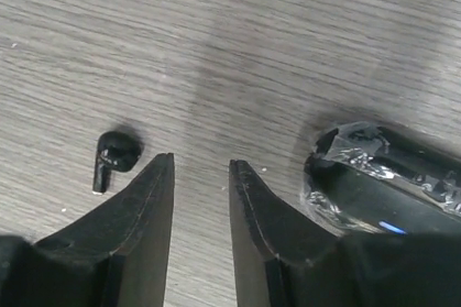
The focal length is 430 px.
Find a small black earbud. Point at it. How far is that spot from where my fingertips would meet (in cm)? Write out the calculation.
Where the fingertips would meet: at (199, 173), depth ≈ 14.9 cm
Small black earbud: at (119, 152), depth ≈ 17.3 cm
Forward = object depth - fingertip depth = 17.3 - 14.9 = 2.4 cm
Right of the fingertips ≈ -3.3 cm
Down from the fingertips ≈ -0.6 cm
Straight-line distance = √(forward² + right² + down²) = √(2.4² + (-3.3)² + (-0.6)²) = 4.1 cm
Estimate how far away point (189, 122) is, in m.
0.171
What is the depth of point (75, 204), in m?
0.191
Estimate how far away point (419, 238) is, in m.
0.035
